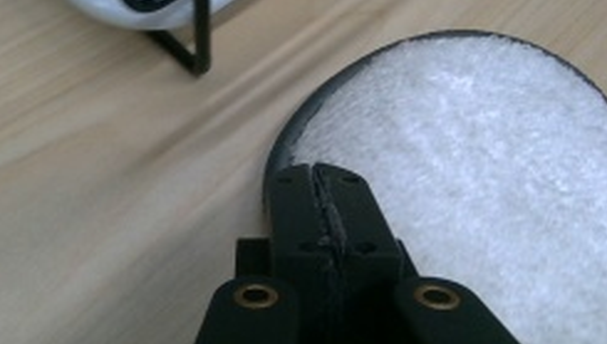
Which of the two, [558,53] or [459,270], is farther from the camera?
[558,53]

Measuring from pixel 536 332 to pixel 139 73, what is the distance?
0.111 metres

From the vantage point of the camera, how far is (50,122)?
13.1 cm

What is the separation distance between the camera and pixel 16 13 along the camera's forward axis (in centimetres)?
14.5

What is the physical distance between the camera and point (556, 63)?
0.535 ft

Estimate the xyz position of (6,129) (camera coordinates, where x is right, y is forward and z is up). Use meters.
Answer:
(-0.074, 0.128, 0.011)

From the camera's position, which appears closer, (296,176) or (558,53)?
(296,176)

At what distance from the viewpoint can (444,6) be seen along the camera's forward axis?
0.175 meters

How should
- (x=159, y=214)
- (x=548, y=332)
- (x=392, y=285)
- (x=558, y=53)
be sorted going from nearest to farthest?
(x=392, y=285) < (x=548, y=332) < (x=159, y=214) < (x=558, y=53)

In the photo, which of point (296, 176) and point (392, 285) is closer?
point (392, 285)

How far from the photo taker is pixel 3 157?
125mm

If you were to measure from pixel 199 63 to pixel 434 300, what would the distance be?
0.300 ft

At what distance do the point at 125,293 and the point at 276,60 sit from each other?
0.076 metres

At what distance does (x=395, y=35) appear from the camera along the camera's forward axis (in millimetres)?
165

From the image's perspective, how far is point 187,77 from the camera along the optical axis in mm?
145

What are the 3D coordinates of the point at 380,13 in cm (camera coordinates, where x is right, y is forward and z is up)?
(2.3, 16.9, 4.9)

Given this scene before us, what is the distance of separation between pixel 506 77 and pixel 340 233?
0.300ft

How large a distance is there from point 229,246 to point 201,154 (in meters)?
0.025

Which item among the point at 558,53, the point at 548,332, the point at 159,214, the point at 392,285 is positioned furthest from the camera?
the point at 558,53

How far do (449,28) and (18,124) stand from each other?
0.419ft

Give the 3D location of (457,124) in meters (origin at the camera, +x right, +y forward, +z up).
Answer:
(0.039, 0.140, 0.012)

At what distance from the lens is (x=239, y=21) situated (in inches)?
6.20

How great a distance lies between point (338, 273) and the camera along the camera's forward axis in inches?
3.05
